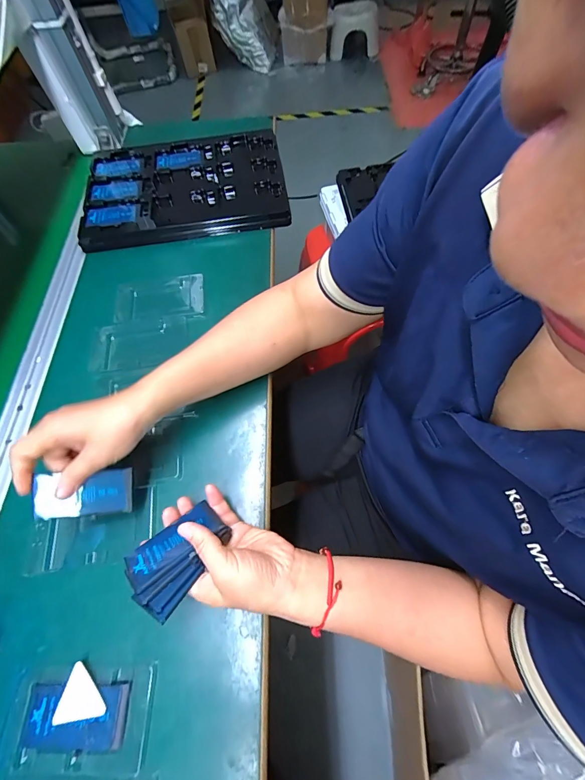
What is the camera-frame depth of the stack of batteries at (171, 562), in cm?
30.3
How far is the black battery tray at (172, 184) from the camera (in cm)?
57.6
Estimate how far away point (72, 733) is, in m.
0.289
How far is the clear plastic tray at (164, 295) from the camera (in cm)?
48.7
